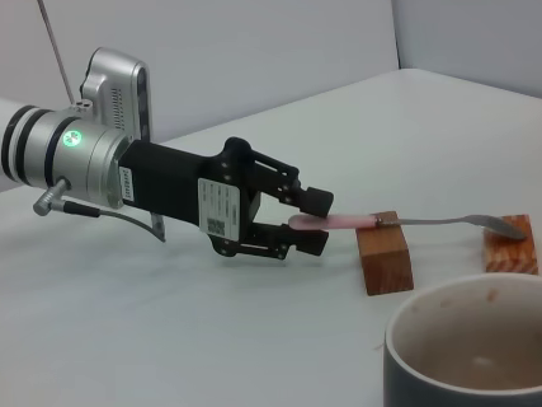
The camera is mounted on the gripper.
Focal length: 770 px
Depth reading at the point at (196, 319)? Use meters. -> Approx. 0.508m.
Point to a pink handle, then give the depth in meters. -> (339, 223), 0.516m
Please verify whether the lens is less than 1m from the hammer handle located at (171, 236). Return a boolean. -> Not visible.
